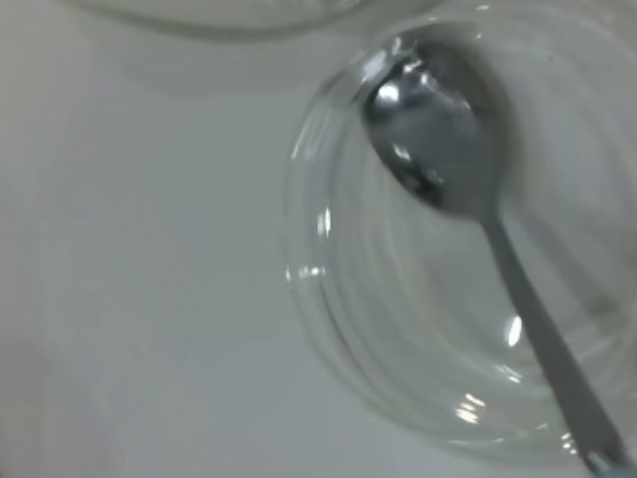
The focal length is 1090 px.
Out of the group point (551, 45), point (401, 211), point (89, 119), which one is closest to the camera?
point (551, 45)

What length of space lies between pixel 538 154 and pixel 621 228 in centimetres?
2.1

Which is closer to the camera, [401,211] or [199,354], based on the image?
[401,211]

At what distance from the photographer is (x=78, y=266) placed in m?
0.28

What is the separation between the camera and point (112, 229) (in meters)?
0.28

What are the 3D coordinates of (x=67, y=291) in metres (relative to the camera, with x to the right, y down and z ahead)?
(-0.066, 0.014, 0.288)

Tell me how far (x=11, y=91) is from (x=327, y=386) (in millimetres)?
122

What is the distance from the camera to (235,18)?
9.64 inches

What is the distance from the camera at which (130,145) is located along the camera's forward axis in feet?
0.88

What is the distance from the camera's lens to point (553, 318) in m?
0.20

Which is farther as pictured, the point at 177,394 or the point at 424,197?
the point at 177,394

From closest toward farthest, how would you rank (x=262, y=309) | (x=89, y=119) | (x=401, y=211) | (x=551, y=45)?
(x=551, y=45), (x=401, y=211), (x=262, y=309), (x=89, y=119)

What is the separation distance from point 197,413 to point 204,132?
6.8cm

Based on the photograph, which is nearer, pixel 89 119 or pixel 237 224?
pixel 237 224

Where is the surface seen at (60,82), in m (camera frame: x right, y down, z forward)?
(-0.065, -0.039, 0.282)

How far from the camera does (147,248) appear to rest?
0.27 m

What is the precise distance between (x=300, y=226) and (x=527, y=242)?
0.05 metres

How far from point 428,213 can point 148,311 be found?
8.5 cm

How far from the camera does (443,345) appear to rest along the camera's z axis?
0.720 feet

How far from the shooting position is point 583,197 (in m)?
0.20

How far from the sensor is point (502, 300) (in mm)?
211

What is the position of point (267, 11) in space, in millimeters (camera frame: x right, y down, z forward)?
(-11, -49, 240)
